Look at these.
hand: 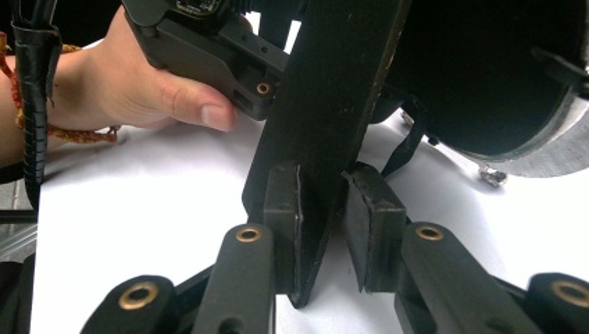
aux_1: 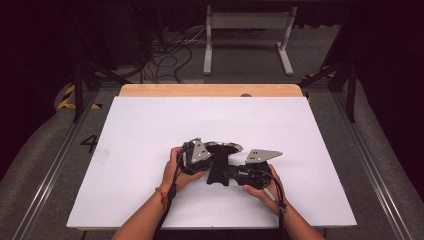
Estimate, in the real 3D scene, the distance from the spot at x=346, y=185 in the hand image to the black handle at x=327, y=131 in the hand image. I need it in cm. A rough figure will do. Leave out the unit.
2
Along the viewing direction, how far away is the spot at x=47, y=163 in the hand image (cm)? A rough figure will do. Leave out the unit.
24
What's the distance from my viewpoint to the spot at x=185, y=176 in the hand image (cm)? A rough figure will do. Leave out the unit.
20
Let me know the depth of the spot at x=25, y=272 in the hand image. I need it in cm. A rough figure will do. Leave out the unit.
25
